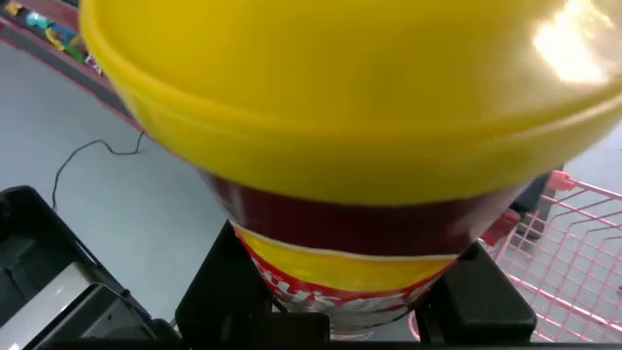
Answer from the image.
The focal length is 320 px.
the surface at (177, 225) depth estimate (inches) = 51.2
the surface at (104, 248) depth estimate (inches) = 52.5
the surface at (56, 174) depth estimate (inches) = 60.7
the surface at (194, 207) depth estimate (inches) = 51.3
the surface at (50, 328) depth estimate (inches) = 15.5
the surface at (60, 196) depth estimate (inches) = 58.6
